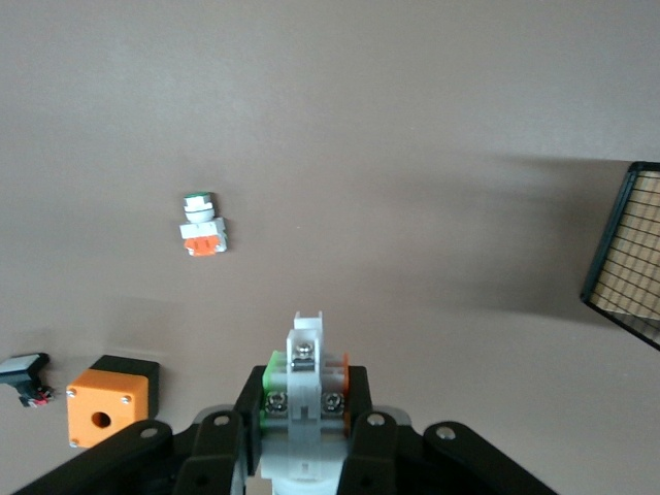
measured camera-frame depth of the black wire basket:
41 cm
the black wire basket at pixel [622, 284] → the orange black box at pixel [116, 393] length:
54 cm
